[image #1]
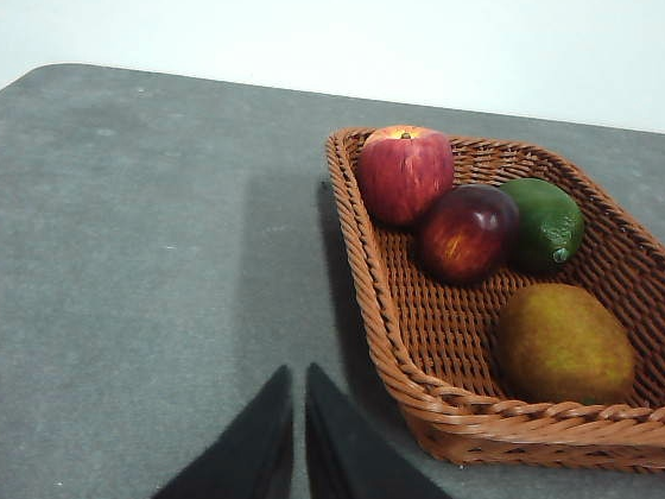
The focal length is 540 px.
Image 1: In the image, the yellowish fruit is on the right.
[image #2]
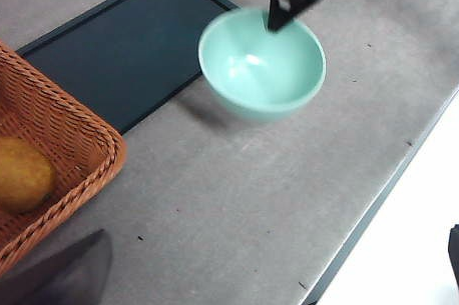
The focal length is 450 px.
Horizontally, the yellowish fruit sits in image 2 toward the left.
